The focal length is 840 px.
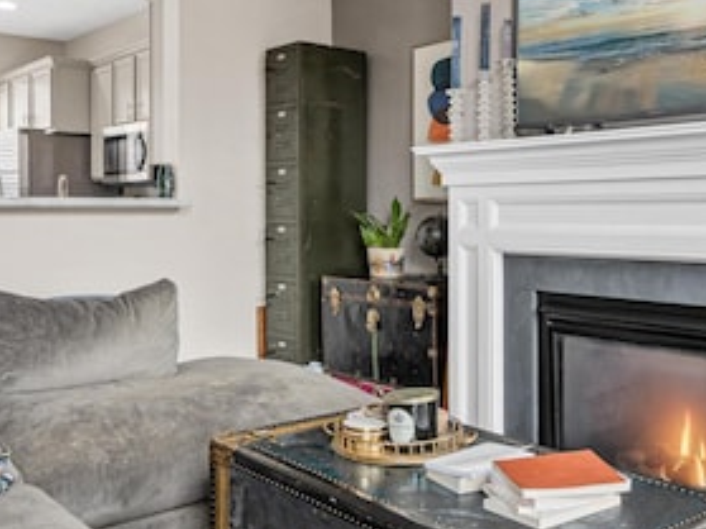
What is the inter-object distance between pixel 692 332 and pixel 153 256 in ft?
8.87

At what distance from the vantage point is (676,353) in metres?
2.66

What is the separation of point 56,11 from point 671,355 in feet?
18.1

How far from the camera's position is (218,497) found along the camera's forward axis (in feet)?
6.52

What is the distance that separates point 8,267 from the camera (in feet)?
12.7

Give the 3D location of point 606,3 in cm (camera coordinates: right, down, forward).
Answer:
(85, -88, 275)

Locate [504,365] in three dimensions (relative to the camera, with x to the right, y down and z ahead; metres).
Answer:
(0.57, 0.37, 3.14)

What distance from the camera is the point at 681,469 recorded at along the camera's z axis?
8.83 feet

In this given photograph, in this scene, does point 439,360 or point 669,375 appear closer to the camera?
point 669,375

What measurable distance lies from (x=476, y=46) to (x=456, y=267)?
0.88 metres

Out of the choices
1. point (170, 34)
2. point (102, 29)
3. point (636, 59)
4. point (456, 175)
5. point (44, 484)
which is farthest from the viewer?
point (102, 29)

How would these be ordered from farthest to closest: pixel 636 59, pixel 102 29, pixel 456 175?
pixel 102 29 > pixel 456 175 > pixel 636 59

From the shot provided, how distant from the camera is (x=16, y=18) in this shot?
6.69m

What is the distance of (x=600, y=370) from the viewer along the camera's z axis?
2895mm

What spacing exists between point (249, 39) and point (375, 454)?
3277mm

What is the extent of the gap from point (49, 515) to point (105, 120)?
5.66m

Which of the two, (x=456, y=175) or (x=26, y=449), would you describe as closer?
(x=26, y=449)

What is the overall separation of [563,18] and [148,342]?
6.06ft

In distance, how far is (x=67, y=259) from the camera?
403 cm

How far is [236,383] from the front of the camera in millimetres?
2797

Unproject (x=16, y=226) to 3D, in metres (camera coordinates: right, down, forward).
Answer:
(-1.56, -0.18, 3.88)

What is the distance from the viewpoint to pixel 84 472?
7.47 ft

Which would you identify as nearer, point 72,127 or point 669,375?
point 669,375
